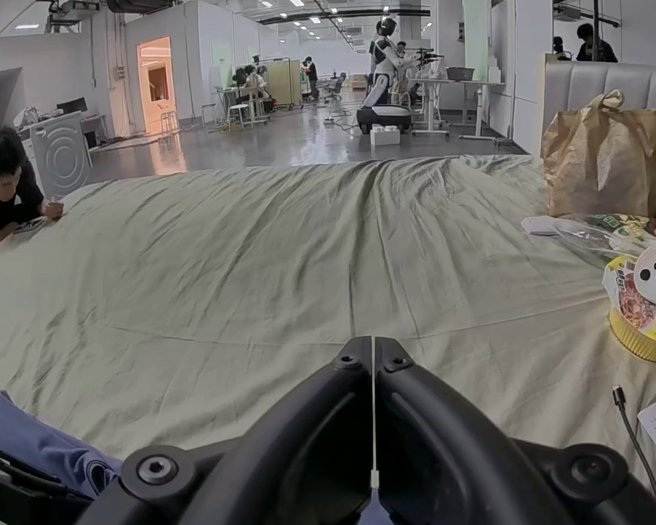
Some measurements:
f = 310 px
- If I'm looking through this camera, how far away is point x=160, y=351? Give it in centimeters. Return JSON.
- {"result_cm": 36.2}
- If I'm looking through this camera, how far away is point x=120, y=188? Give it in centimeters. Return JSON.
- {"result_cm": 100.5}
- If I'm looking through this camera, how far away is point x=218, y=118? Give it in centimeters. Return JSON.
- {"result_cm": 609.6}
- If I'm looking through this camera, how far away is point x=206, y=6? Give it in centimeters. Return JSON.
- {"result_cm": 505.7}
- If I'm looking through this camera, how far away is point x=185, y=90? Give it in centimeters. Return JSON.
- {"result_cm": 583.0}
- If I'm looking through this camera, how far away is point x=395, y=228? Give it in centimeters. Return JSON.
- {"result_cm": 57.8}
